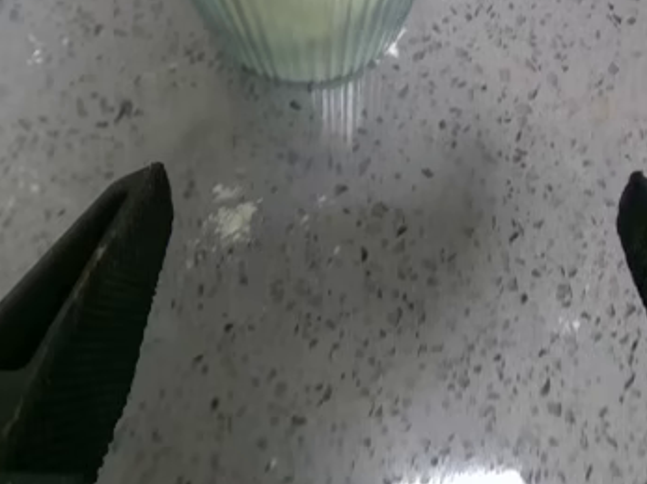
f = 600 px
Input: Between pixel (x=366, y=30) and pixel (x=481, y=308), what's closest to the camera?
Output: Pixel (x=366, y=30).
Input: Between pixel (x=306, y=308) and pixel (x=6, y=397), what's closest to the camera?
Output: Pixel (x=6, y=397).
Input: What distance separates pixel (x=366, y=30) from pixel (x=481, y=308)?
Output: Around 3.6 inches.
Input: i need the depth for pixel (x=349, y=175)
Output: Around 7.6 inches.
Input: From where this photo was taken, how far away is pixel (x=250, y=442)?
Output: Around 7.3 inches.
